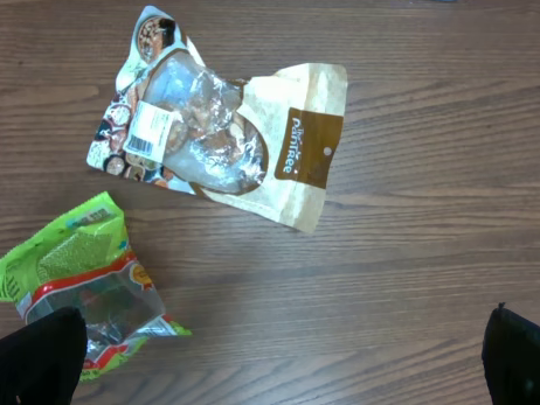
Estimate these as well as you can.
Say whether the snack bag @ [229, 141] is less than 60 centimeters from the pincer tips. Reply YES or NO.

YES.

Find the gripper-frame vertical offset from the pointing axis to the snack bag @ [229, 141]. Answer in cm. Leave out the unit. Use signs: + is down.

3.8

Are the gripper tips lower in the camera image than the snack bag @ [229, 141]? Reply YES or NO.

YES.

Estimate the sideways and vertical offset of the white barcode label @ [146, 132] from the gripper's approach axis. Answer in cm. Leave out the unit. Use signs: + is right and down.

-12.0, 2.6

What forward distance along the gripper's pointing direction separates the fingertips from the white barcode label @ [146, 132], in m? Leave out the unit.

0.259

